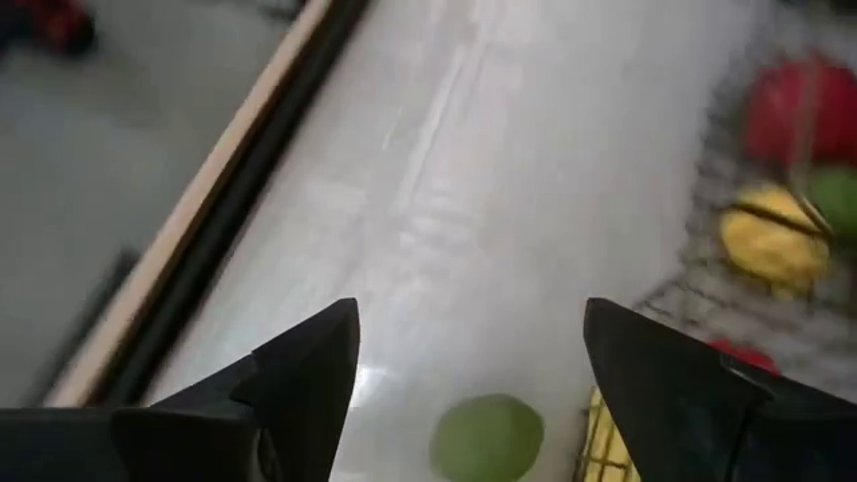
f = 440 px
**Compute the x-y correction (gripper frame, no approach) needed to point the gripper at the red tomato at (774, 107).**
21.2 cm right, 4.4 cm up

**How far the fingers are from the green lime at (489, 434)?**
roughly 12.5 cm

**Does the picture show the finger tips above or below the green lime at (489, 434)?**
above

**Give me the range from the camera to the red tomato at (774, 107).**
roughly 27.9 cm

